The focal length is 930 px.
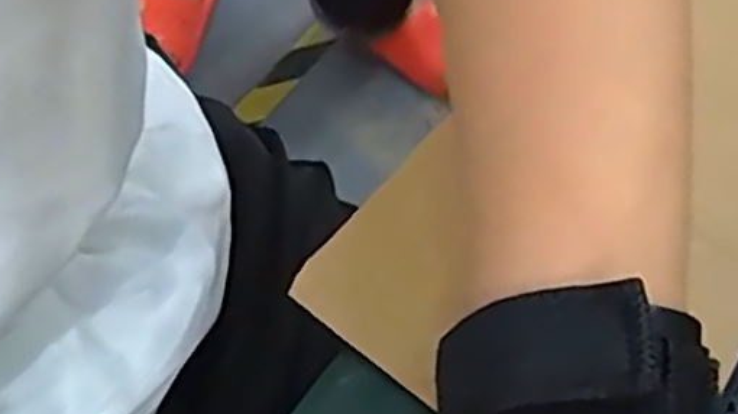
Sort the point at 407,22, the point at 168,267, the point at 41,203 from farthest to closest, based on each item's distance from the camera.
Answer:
the point at 407,22 > the point at 168,267 > the point at 41,203

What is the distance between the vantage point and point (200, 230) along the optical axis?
35.8 centimetres

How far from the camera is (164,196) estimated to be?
361 mm

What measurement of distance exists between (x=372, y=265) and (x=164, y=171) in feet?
0.40

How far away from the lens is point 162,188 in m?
0.36

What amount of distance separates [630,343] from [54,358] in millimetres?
208

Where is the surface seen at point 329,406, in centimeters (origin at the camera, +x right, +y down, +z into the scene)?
(-1.1, 5.8, 27.0)

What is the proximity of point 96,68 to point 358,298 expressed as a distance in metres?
0.10

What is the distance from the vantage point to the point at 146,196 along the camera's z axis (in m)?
0.35

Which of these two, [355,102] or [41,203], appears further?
[355,102]

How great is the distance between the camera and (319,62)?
124.0 centimetres

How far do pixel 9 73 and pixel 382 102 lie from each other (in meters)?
1.02

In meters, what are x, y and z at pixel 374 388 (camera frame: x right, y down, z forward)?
(0.002, 0.053, 0.270)

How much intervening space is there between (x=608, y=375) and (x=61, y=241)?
0.17 meters

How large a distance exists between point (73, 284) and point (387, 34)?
886 millimetres

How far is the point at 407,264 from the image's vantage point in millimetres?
281

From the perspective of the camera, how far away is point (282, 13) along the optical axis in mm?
1156

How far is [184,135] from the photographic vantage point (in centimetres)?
38.7

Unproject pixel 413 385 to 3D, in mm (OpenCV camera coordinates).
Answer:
(13, 52, 266)

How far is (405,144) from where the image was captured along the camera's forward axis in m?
1.22

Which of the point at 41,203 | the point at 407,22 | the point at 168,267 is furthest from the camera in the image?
the point at 407,22

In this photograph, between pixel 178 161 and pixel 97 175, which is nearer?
pixel 97 175
